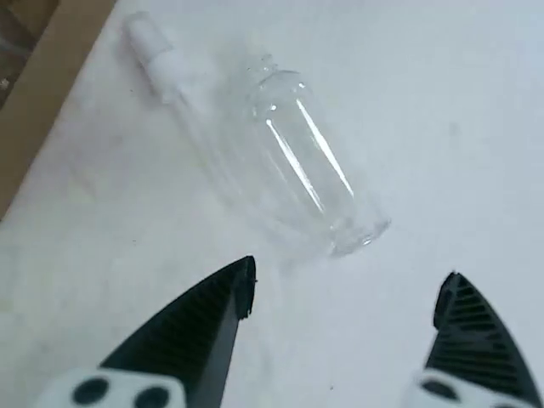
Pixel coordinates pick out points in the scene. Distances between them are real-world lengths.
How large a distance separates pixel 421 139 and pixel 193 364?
20.2 centimetres

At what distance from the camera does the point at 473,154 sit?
0.24 metres

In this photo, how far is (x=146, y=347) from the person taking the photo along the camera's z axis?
0.287ft

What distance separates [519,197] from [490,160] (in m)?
0.03

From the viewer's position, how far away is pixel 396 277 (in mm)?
234

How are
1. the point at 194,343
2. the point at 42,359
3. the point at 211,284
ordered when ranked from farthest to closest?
the point at 42,359 → the point at 211,284 → the point at 194,343

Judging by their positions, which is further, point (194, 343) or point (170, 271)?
point (170, 271)

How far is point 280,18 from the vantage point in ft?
0.72

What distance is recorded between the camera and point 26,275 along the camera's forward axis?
195mm

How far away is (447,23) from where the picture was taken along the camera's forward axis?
9.51 inches

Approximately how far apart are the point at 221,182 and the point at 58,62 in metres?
0.10

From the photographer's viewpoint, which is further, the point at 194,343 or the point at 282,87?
the point at 282,87

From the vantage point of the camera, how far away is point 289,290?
221mm

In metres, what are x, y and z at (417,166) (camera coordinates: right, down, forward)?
(0.086, -0.023, 0.237)

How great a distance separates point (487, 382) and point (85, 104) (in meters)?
0.21

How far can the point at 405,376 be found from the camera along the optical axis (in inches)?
9.24

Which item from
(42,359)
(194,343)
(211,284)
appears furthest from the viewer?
(42,359)

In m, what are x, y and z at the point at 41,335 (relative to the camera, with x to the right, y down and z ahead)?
(-0.121, 0.067, 0.196)

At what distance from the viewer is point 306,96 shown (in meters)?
0.22

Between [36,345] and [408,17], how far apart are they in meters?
0.28

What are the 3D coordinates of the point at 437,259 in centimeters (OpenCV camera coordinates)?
(9.9, 3.5, 23.9)

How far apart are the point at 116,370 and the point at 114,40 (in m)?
0.18
